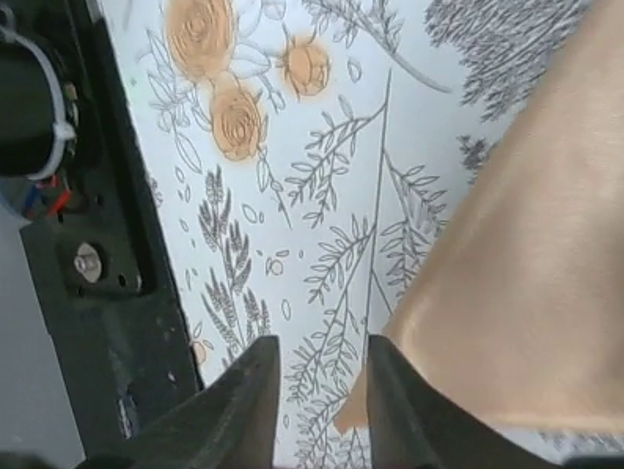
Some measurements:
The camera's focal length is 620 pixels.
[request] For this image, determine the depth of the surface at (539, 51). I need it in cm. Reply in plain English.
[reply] Close to 16.5 cm.
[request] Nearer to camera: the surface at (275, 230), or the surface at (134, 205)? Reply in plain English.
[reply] The closer one is the surface at (275, 230).
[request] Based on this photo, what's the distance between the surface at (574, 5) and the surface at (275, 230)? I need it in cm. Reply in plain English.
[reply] The distance is about 12.5 cm.
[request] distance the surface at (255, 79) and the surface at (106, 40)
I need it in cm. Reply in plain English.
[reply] ~9.3 cm
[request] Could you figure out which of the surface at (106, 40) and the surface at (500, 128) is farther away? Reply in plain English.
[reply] The surface at (106, 40), I'd say.
